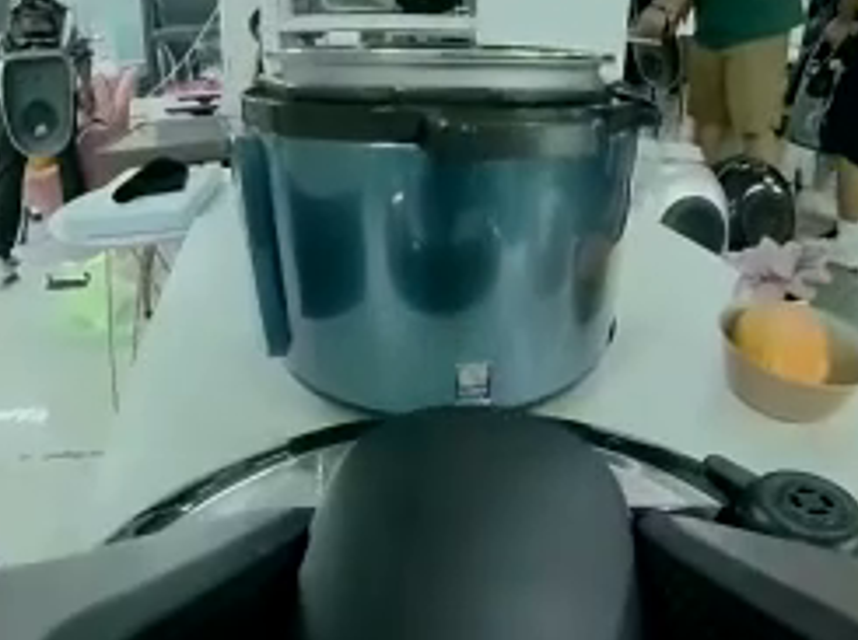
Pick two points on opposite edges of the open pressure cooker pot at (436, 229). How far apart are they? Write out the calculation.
Real span ~ 20.9 cm
Edge pixels: (246, 230), (625, 230)
Span in the image = 625 - 246 = 379 px
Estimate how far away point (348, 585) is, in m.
0.09
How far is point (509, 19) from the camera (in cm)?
94.9
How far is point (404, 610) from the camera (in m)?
0.08
